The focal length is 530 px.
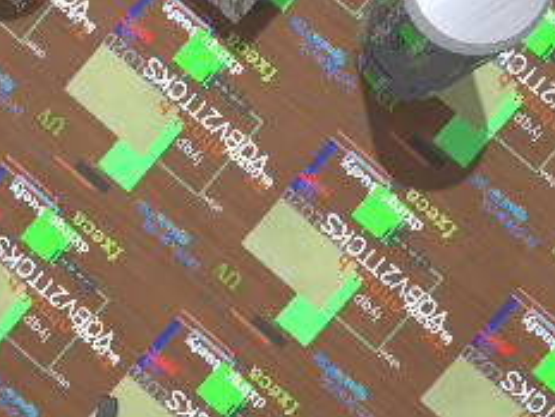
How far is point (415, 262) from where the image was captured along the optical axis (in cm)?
37.7

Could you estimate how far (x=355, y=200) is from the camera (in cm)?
37.5

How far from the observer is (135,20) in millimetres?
366

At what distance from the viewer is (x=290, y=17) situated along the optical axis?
0.374 meters

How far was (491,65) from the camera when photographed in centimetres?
38.4

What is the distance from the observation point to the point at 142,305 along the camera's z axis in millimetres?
362

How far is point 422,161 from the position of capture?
379 millimetres
